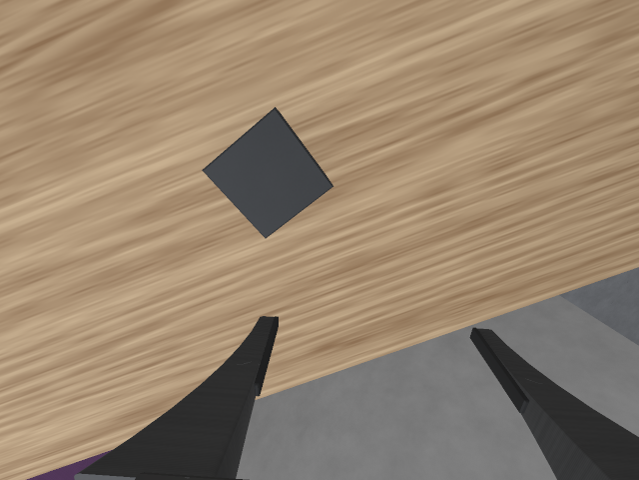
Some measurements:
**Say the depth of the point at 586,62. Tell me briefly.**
About 15.6 centimeters.

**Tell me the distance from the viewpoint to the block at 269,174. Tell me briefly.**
It's about 12.3 centimeters away.

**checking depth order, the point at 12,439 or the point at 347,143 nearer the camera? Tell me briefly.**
The point at 347,143 is in front.

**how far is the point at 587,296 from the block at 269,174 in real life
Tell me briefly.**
That's roughly 155.5 centimeters.

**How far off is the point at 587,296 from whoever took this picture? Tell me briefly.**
Its depth is about 115.7 centimeters.

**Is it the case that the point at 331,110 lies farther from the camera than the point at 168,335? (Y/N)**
N.

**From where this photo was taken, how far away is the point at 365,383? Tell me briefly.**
Depth: 59.9 centimeters.

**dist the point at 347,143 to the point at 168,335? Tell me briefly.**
I'd say 17.9 centimeters.

